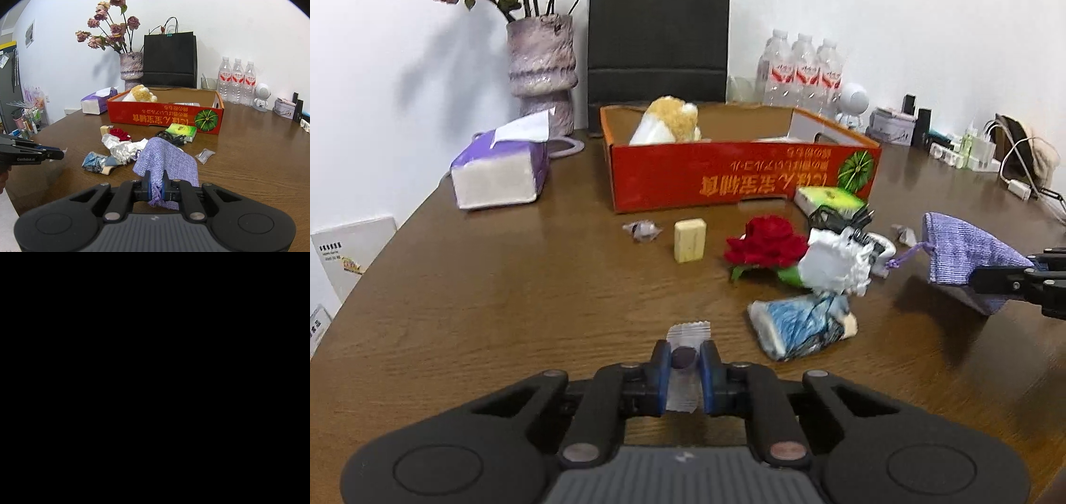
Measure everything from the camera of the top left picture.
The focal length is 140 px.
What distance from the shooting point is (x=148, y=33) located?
2.109ft

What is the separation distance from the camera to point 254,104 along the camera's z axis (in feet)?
1.897

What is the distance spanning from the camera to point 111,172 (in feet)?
0.802

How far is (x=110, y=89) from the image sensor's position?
1.712ft

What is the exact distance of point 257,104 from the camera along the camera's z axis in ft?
1.834

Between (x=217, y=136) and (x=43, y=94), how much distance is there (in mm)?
1933

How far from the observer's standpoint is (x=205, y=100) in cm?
52.3

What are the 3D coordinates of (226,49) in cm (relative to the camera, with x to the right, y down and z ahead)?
(34.7, -44.1, 54.0)

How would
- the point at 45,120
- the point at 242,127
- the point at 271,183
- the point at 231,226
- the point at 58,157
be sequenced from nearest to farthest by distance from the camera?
the point at 231,226, the point at 271,183, the point at 58,157, the point at 242,127, the point at 45,120

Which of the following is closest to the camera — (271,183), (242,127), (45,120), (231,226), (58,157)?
(231,226)

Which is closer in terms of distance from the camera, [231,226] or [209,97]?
[231,226]

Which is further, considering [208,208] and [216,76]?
[216,76]

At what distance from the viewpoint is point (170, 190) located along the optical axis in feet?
0.305

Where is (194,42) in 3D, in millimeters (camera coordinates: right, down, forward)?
(177, -438, 522)

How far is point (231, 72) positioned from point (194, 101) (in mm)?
259

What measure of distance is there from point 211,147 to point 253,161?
102 mm

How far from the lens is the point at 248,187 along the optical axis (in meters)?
0.195

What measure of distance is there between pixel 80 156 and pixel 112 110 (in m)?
0.179

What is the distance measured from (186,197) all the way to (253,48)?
0.772 metres

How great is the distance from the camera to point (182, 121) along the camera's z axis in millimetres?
360

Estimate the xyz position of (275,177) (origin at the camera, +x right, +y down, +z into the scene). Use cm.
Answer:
(23.4, 7.3, 19.9)

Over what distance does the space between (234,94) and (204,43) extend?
0.963ft

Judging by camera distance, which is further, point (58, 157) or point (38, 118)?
point (38, 118)
